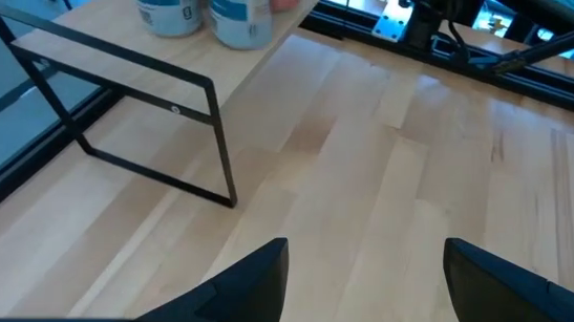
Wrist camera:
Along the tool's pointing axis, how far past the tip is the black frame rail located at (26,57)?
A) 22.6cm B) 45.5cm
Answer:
A
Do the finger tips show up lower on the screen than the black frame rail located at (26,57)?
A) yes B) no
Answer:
A
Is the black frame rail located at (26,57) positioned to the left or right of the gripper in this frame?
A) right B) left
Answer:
B
